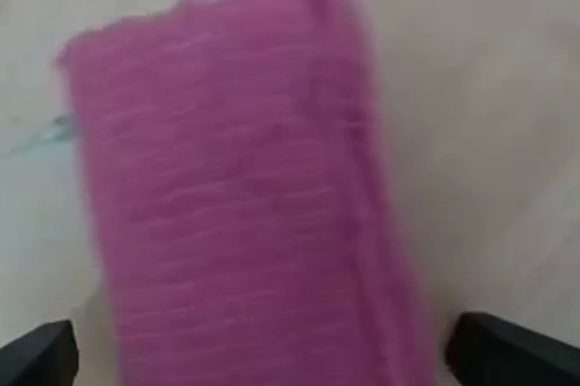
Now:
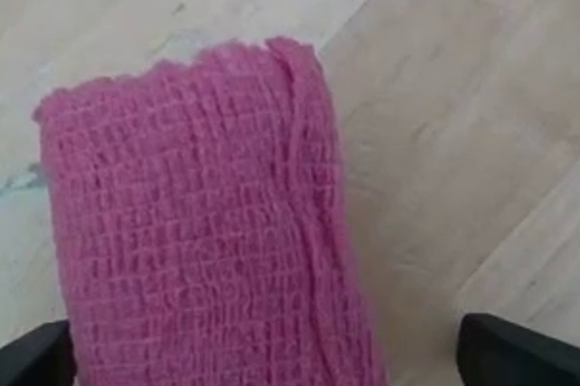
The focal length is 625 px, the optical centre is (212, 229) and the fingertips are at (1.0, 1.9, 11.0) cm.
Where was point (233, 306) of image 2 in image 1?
[268, 249]
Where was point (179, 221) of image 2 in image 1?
[208, 162]
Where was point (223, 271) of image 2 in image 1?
[256, 212]
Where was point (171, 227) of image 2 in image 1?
[201, 168]
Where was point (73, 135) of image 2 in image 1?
[98, 77]
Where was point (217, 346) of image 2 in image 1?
[252, 290]
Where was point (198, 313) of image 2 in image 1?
[231, 257]
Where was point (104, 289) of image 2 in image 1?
[134, 234]
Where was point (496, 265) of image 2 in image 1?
[543, 206]
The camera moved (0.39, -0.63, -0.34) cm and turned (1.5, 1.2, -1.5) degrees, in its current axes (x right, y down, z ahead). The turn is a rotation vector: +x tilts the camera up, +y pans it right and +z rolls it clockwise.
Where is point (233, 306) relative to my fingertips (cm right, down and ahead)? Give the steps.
Same point in image 1: (268, 249)
Lens distortion: small
With the camera's turn undone = (268, 249) rotated by (-1.5, -1.2, 1.5) degrees = (254, 267)
Disparity in y = 267 − 306 = -39 px
Pixels from centre = 267 − 229 = 38 px
Depth = (focal length × move down − pixels from centre × move ahead) ÷ disparity = (625 × (-0.63) − 38 × (-0.34)) ÷ (-39) = (-393.75 − (-12.92)) ÷ (-39) = -380.83 ÷ (-39) = 9.8 cm
Right of the camera = (x − centre x) × depth ÷ focal length = (233 − 212) × 9.8 ÷ 625 = 0.3 cm
Down from the camera = (y − centre y) × depth ÷ focal length = (306 − 229) × 9.8 ÷ 625 = 1.2 cm
From the fingertips = (right, down, depth) − fingertips = (0.3, 1.2, 9.8) − (1.0, 1.9, 11.0) = (-0.7, -0.7, -1.2) cm
Between the fingers? maybe
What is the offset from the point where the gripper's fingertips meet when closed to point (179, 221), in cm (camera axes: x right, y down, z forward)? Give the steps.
Same point in image 1: (208, 162)
Lens distortion: small
With the camera's turn undone = (208, 162) rotated by (-1.5, -1.2, 1.5) degrees = (196, 178)
Disparity in y = 178 − 221 = -43 px
Pixels from centre = 178 − 229 = -51 px
Depth = (focal length × move down − pixels from centre × move ahead) ÷ disparity = (625 × (-0.63) − (-51) × (-0.34)) ÷ (-43) = (-393.75 − 17.34) ÷ (-43) = -411.09 ÷ (-43) = 9.6 cm
Right of the camera = (x − centre x) × depth ÷ focal length = (179 − 212) × 9.6 ÷ 625 = -0.5 cm
Down from the camera = (y − centre y) × depth ÷ focal length = (221 − 229) × 9.6 ÷ 625 = -0.1 cm
From the fingertips = (right, down, depth) − fingertips = (-0.5, -0.1, 9.6) − (1.0, 1.9, 11.0) = (-1.5, -2.0, -1.4) cm
Between the fingers? no
